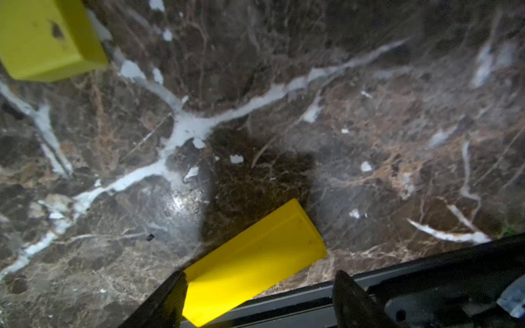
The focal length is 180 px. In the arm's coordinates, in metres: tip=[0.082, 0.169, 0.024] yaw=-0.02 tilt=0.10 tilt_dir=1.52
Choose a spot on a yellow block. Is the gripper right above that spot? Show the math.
Yellow block: pixel (279, 245)
Going straight down, the gripper lands at: (261, 267)
Offset right in the image ≈ 0.010 m
Offset up in the image ≈ 0.014 m
Image right, in the arm's axes = (cos(yaw), sin(yaw)) = (cos(-0.02), sin(-0.02)) = (1.000, -0.020)
Image up, in the arm's axes = (-sin(yaw), cos(yaw)) = (0.020, 1.000)
Move = offset right × image right + offset up × image up = 0.010 × (1.000, -0.020) + 0.014 × (0.020, 1.000) = (0.010, 0.014) m
Goal = tip + move = (0.082, 0.169) + (0.010, 0.014) = (0.092, 0.183) m
Length of the move = √(0.010² + 0.014²) = 0.017 m
Lined up (within 0.02 m)? 0.017 < 0.02, so yes
